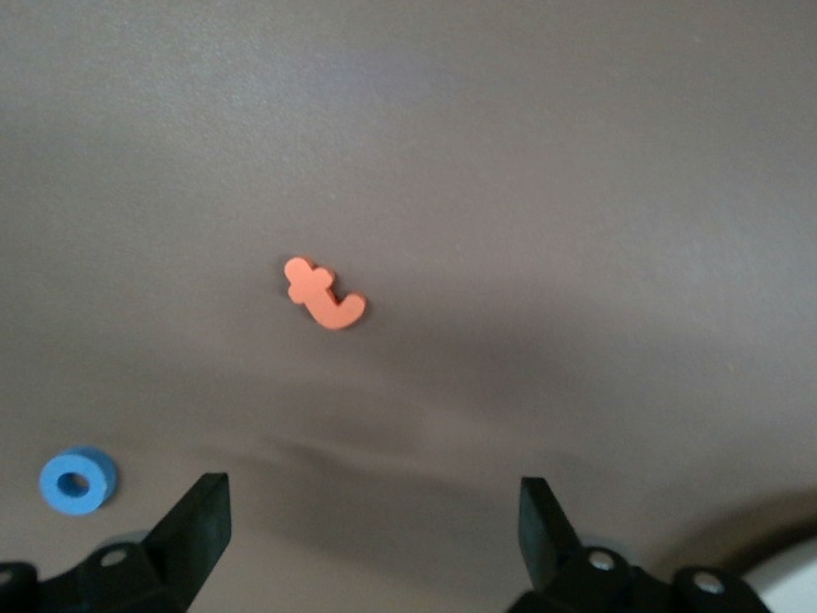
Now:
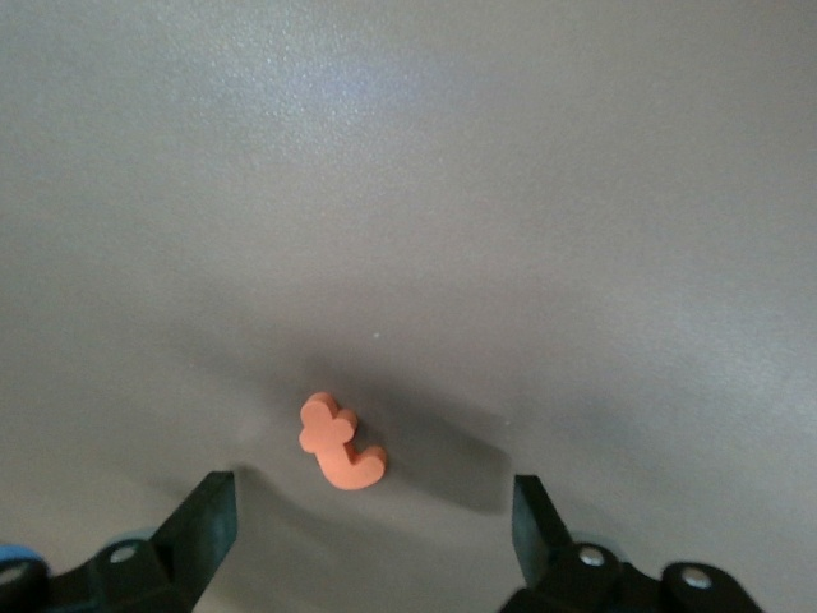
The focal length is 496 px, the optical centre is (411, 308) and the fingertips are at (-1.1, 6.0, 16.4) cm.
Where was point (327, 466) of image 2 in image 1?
[314, 310]
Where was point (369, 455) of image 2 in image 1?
[349, 296]
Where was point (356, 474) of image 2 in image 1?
[341, 313]
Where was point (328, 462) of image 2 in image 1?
[315, 307]
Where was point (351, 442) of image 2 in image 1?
[332, 288]
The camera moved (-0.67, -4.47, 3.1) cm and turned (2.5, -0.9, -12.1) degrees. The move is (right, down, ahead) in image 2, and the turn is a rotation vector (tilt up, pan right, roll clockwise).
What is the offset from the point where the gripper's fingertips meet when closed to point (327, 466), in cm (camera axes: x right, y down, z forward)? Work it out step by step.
Match in image 1: (314, 310)
Lens distortion: small
Without the rotation = (314, 310) rotated by (-2.5, 0.9, 12.1) degrees = (321, 312)
Shift in y = 312 - 466 = -154 px
Pixels from centre = 312 - 308 = 4 px
Depth = (focal length * move down - pixels from centre * move ahead) / shift = (496 * (-4.47) - 4 * 3.1) / (-154) = (-2217.12 - 12.4) / (-154) = -2229.52 / (-154) = 14.5 cm
Right of the camera = (x - centre x) * depth / focal length = (327 - 411) * 14.5 / 496 = -2.5 cm
Down from the camera = (y - centre y) * depth / focal length = (466 - 308) * 14.5 / 496 = 4.6 cm
Offset = (right, down, depth) - fingertips = (-2.5, 4.6, 14.5) - (-1.1, 6.0, 16.4) = (-1.4, -1.4, -1.9) cm
Would the fingertips close on that exact spot? maybe
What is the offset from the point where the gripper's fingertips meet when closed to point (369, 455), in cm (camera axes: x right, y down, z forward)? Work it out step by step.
Match in image 1: (349, 296)
Lens distortion: small
Without the rotation = (349, 296) rotated by (-2.5, 0.9, 12.1) degrees = (358, 306)
Shift in y = 306 - 455 = -149 px
Pixels from centre = 306 - 308 = -2 px
Depth = (focal length * move down - pixels from centre * move ahead) / shift = (496 * (-4.47) - (-2) * 3.1) / (-149) = (-2217.12 - (-6.2)) / (-149) = -2210.92 / (-149) = 14.8 cm
Right of the camera = (x - centre x) * depth / focal length = (369 - 411) * 14.8 / 496 = -1.3 cm
Down from the camera = (y - centre y) * depth / focal length = (455 - 308) * 14.8 / 496 = 4.4 cm
Offset = (right, down, depth) - fingertips = (-1.3, 4.4, 14.8) - (-1.1, 6.0, 16.4) = (-0.2, -1.6, -1.6) cm
Would the fingertips close on that exact spot? maybe
